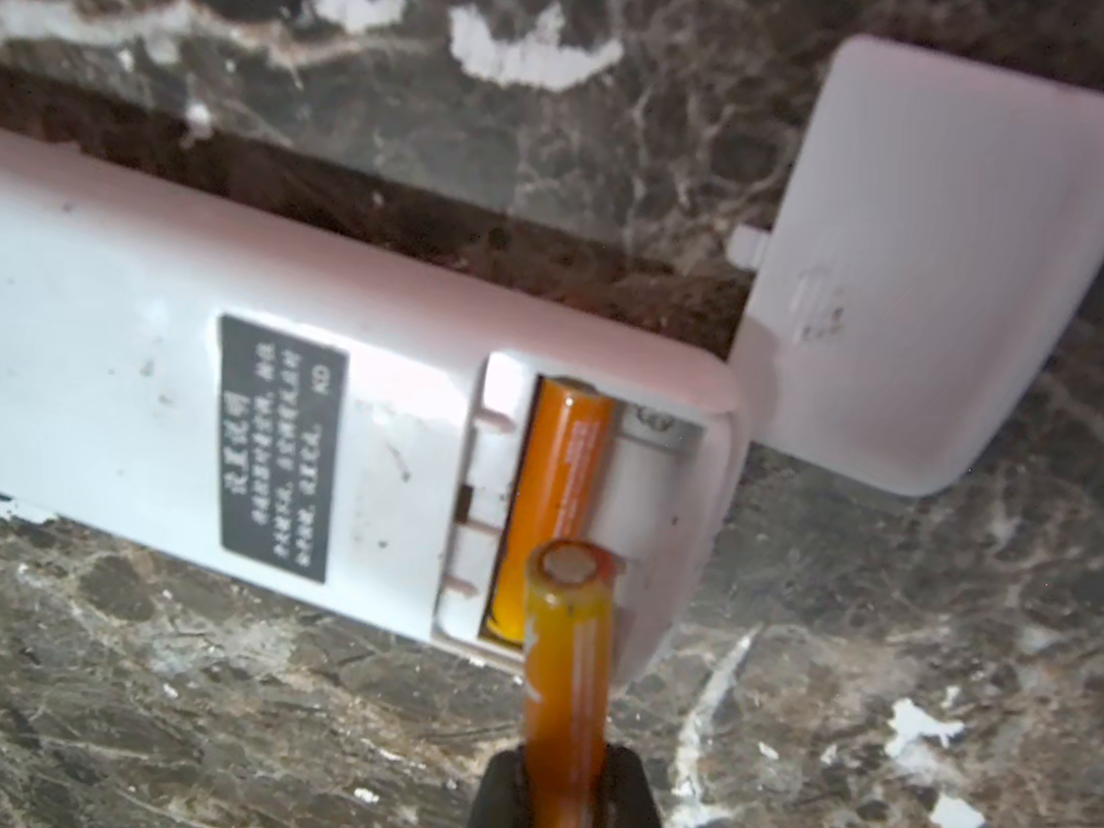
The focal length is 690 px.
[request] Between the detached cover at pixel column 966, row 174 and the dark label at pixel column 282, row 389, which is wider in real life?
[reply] detached cover
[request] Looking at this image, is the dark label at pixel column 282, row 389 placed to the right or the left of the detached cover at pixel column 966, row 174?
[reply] left
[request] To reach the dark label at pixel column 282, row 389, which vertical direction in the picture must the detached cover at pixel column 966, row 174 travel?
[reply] down
